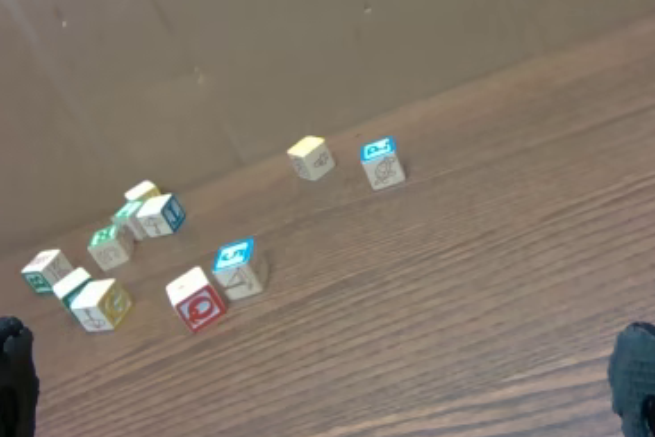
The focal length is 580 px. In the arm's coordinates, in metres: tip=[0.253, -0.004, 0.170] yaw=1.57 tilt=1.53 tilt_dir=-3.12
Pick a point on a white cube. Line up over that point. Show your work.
White cube: at (381, 152)
Spot straight below the gripper: below the image
Offset right in the image ~ -0.027 m
Offset up in the image ~ 0.358 m
Image right, in the arm's axes = (cos(yaw), sin(yaw)) = (cos(1.57), sin(1.57)) = (0.001, 1.000)
Image up, in the arm's axes = (-sin(yaw), cos(yaw)) = (-1.000, 0.001)
Move = offset right * image right + offset up * image up = -0.027 * (0.001, 1.000) + 0.358 * (-1.000, 0.001) = (-0.358, -0.027) m
Goal = tip + move = (0.253, -0.004) + (-0.358, -0.027) = (-0.105, -0.031) m
Length of the move = sqrt((-0.358)**2 + (-0.027)**2) = 0.359 m
Already lined up (within 0.02 m)? 0.359 >= 0.02, so no
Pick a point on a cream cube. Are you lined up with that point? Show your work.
Cream cube: at (102, 304)
Spot straight below the gripper: below the image
Offset right in the image ~ -0.271 m
Offset up in the image ~ 0.282 m
Image right, in the arm's axes = (cos(yaw), sin(yaw)) = (cos(1.57), sin(1.57)) = (0.001, 1.000)
Image up, in the arm's axes = (-sin(yaw), cos(yaw)) = (-1.000, 0.001)
Move = offset right * image right + offset up * image up = -0.271 * (0.001, 1.000) + 0.282 * (-1.000, 0.001) = (-0.282, -0.271) m
Goal = tip + move = (0.253, -0.004) + (-0.282, -0.271) = (-0.029, -0.275) m
Length of the move = sqrt((-0.282)**2 + (-0.271)**2) = 0.391 m
Lined up (within 0.02 m)? 0.391 >= 0.02, so no
